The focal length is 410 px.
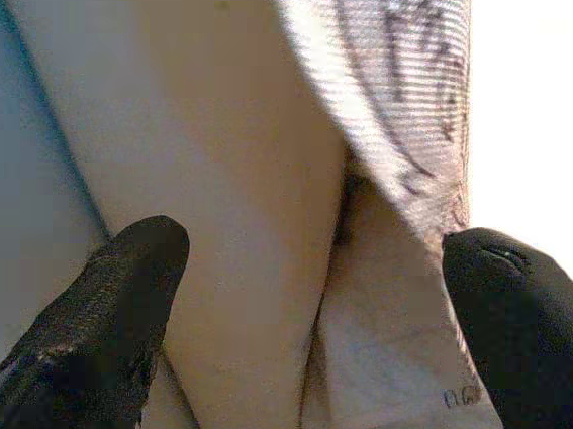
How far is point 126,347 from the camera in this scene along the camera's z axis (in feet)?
0.226

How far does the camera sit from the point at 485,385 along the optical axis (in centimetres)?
8.1

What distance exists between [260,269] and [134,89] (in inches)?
4.74

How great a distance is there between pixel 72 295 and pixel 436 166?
3.36 inches

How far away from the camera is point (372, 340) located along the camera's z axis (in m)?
0.298

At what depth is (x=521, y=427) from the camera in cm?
7.0

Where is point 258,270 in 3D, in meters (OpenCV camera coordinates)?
(-0.016, 0.033, 0.241)

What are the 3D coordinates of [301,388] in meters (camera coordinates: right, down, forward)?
(0.013, 0.152, 0.360)

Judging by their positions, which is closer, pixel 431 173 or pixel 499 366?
pixel 499 366

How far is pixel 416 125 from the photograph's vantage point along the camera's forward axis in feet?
0.317

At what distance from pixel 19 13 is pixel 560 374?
0.205 meters

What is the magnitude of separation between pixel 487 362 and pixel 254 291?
187 millimetres

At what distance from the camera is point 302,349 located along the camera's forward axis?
1.037ft

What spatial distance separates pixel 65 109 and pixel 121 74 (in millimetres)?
47

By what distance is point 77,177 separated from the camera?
23.4cm

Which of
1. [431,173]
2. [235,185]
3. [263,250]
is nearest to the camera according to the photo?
[431,173]

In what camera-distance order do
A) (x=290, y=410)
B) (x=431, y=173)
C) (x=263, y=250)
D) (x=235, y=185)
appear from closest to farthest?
1. (x=431, y=173)
2. (x=235, y=185)
3. (x=263, y=250)
4. (x=290, y=410)

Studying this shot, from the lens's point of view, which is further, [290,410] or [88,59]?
[290,410]

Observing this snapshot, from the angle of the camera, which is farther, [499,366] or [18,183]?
[18,183]

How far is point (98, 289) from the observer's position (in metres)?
0.068

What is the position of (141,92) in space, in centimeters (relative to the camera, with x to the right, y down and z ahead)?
(-5.9, -5.0, 16.7)

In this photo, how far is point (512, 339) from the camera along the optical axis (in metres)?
0.073

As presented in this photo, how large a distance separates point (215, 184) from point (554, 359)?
0.155 meters
